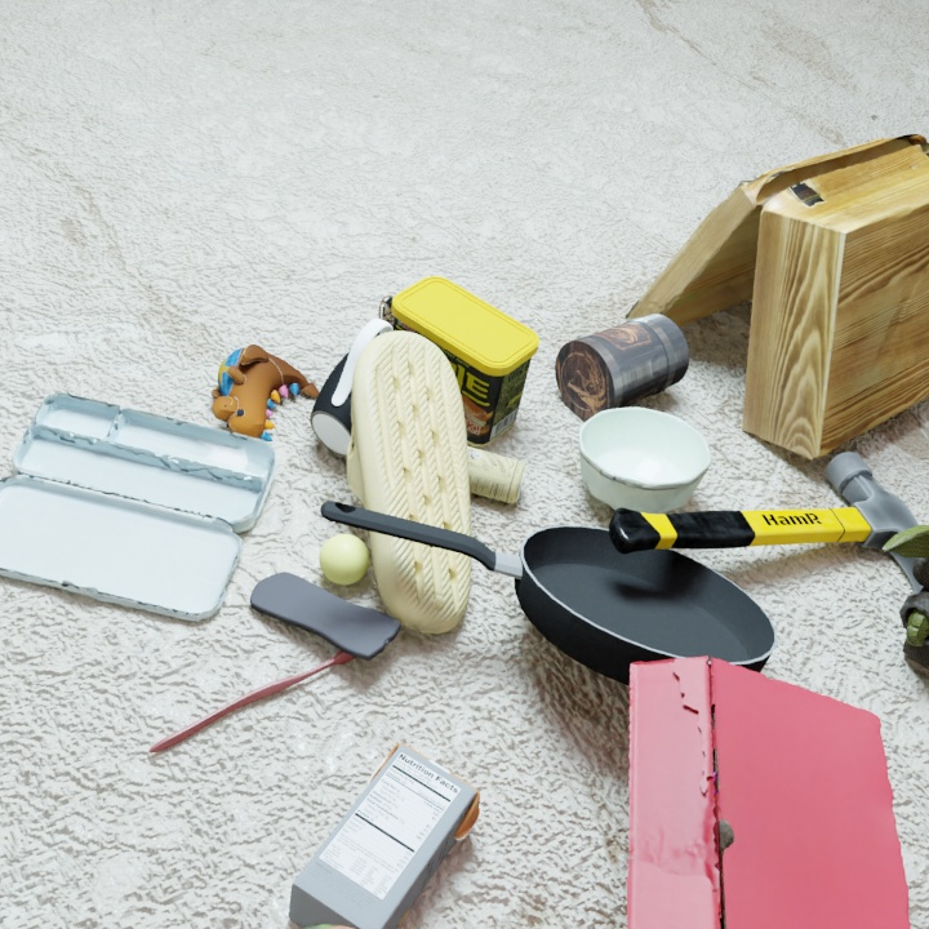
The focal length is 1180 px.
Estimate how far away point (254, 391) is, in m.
1.025
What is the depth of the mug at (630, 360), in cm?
115.7
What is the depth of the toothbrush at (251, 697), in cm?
85.5
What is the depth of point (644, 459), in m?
1.016
